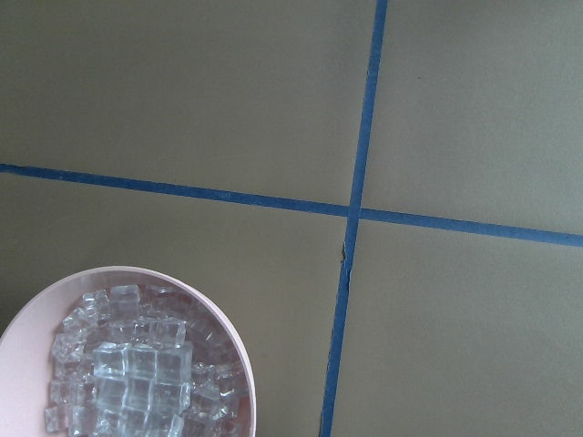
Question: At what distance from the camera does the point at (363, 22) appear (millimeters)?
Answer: 402mm from the camera.

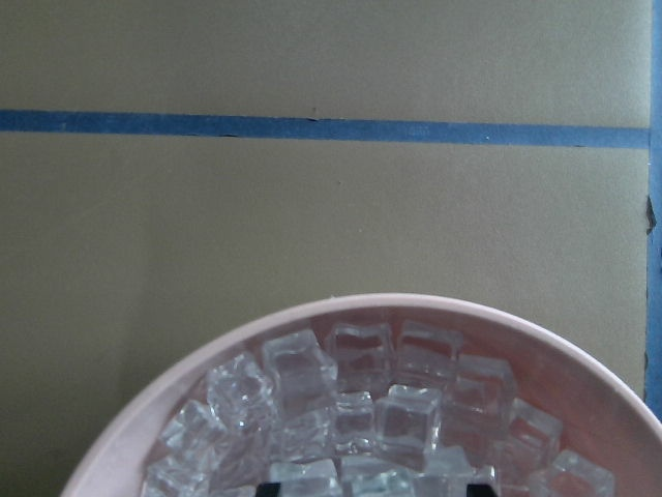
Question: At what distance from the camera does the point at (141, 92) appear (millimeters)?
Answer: 227mm from the camera.

